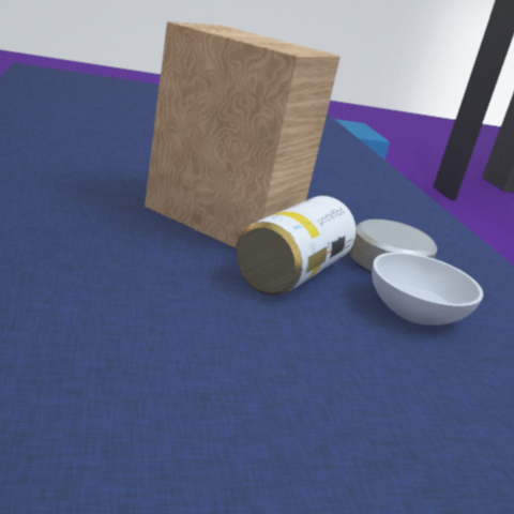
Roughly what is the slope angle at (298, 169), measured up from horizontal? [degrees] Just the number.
90
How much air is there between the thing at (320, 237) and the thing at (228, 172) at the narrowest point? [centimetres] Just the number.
0.8
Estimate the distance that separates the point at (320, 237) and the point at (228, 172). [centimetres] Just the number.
11.8
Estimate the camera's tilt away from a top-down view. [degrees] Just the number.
65
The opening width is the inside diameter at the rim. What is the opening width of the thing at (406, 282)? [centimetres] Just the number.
9.2
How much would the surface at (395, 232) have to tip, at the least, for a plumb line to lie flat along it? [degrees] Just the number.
90
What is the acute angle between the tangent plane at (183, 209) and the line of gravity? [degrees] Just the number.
0
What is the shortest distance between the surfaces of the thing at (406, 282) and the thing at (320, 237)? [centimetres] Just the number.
3.3
